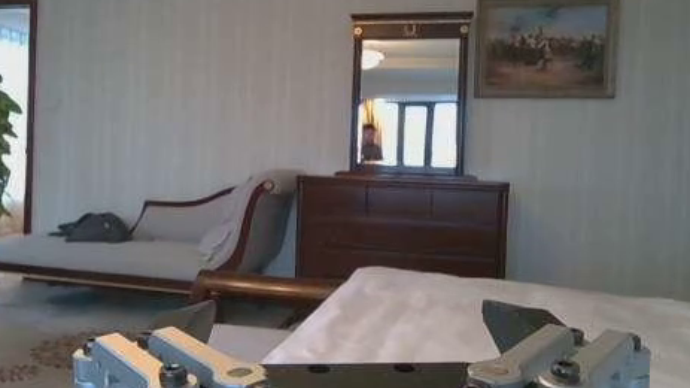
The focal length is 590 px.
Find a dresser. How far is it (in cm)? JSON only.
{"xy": [421, 223], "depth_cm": 310.0}
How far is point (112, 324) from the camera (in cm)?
310.3
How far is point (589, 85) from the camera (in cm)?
332.2
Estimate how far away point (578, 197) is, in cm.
334.6
